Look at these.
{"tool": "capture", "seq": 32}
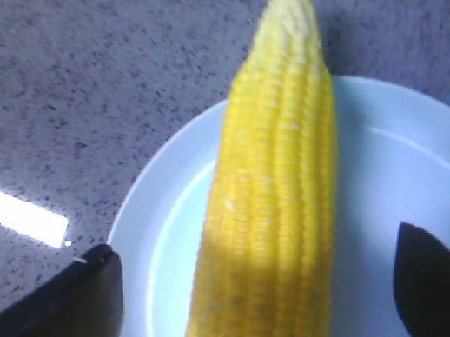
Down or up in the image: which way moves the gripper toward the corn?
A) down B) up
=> A)
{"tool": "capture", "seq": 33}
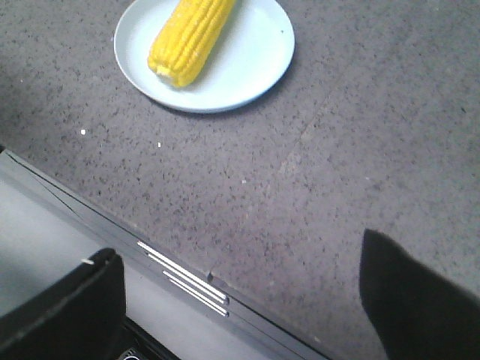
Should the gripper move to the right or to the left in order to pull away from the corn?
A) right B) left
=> A)
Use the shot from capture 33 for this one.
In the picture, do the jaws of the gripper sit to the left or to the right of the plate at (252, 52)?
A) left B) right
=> A)
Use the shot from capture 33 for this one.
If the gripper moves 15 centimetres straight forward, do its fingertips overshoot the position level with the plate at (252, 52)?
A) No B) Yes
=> A)
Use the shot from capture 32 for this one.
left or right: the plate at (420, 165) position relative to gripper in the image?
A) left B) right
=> B)
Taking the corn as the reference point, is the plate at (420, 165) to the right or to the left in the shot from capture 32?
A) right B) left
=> A)
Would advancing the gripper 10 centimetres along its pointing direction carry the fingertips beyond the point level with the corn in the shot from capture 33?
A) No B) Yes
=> A)
